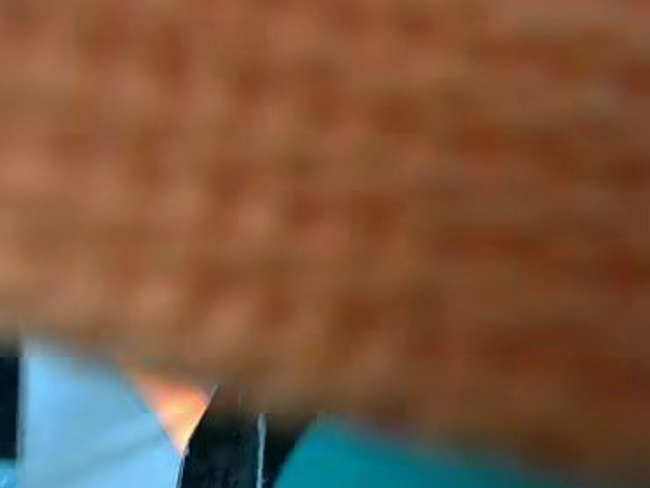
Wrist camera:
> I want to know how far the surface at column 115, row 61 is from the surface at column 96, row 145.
10 millimetres
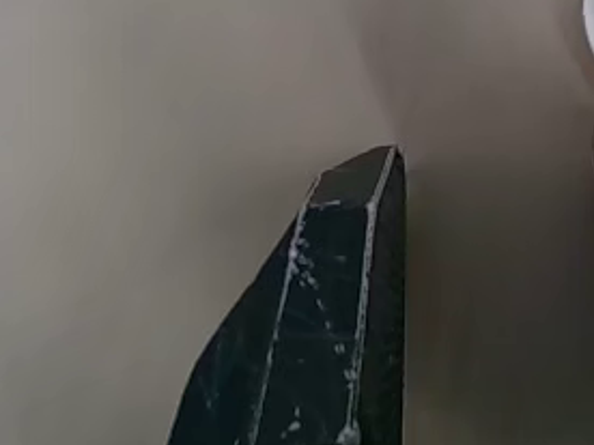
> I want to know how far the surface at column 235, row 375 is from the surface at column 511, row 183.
49 millimetres
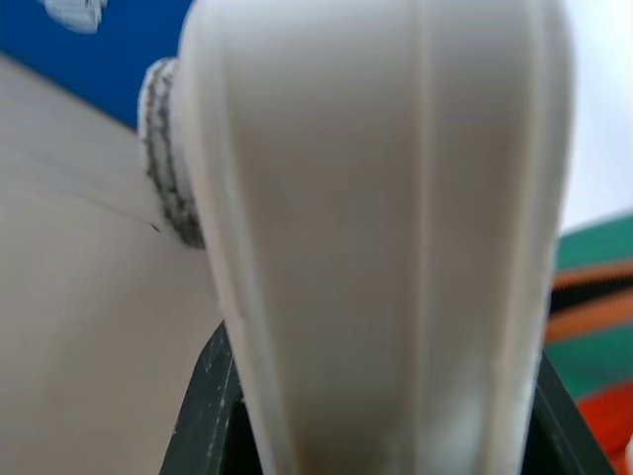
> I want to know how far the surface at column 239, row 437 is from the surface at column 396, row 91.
56 millimetres
